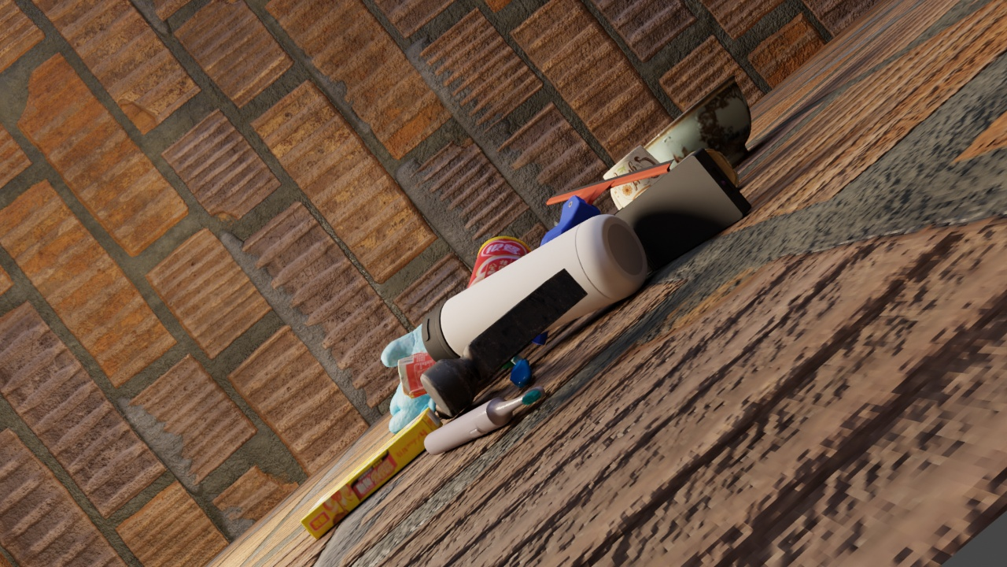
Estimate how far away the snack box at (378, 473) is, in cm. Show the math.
Opposite edges: (305, 529), (439, 418)
Real span across the line of sight ≈ 17.2 cm
Span in the image = sqrt((439 - 305)^2 + (529 - 418)^2) = 174 px
Focal length ≈ 720 px
Depth = focal length * real span / span in the image = 720 * 17.2 / 174 = 71.2 cm
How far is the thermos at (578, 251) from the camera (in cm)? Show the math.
Opposite edges: (432, 356), (639, 239)
Real span across the line of sight ≈ 21.2 cm
Span in the image = sqrt((639 - 432)^2 + (356 - 239)^2) = 238 px
Depth = focal length * real span / span in the image = 720 * 21.2 / 238 = 64.1 cm
